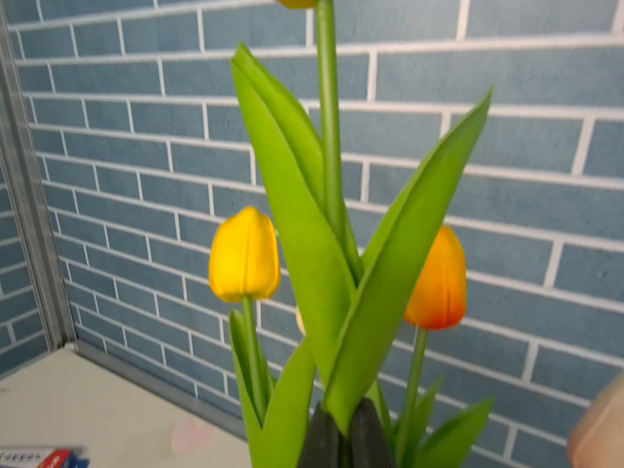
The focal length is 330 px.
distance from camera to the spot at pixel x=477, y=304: 27.2 centimetres
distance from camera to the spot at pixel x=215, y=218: 40.0 centimetres
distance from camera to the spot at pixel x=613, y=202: 20.8 centimetres
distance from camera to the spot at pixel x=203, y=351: 48.7 centimetres
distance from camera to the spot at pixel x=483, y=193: 24.6 centimetres
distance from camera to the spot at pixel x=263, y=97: 9.0 centimetres
